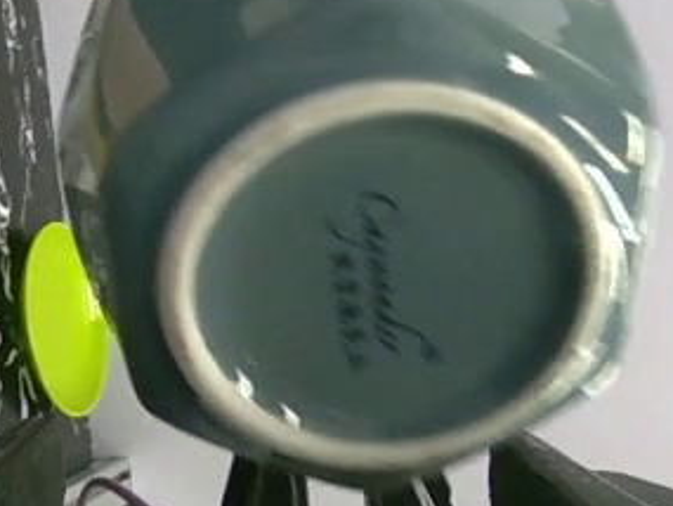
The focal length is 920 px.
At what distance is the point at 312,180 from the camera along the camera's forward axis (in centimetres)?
8.8

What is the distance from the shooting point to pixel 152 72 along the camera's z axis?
9.3 centimetres

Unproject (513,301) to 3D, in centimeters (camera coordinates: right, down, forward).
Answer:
(1.8, 0.5, 9.8)

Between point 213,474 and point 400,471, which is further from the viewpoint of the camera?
point 213,474

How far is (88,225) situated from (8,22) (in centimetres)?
68.2

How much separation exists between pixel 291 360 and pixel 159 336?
0.046ft

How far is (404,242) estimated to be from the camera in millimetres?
93

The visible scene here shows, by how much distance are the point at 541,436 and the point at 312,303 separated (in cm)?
73.2

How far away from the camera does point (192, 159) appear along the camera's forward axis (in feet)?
0.286

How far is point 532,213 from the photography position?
93 mm

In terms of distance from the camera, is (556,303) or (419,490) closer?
(556,303)

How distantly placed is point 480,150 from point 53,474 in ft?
0.274

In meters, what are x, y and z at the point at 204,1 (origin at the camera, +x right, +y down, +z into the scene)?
(-0.014, -0.025, 0.095)

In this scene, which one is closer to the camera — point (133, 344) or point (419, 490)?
point (133, 344)

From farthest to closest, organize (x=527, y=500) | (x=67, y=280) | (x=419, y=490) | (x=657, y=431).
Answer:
(x=657, y=431) > (x=67, y=280) > (x=419, y=490) > (x=527, y=500)

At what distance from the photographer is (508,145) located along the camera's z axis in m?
0.088

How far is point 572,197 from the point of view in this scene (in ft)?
0.299

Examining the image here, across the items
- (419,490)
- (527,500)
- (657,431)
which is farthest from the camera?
(657,431)

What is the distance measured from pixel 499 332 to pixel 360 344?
0.015m

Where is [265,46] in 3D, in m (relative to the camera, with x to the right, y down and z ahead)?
(-0.007, -0.019, 0.087)

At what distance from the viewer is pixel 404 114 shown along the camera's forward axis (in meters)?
0.086

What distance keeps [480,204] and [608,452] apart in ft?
2.444

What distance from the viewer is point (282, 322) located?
3.76 inches
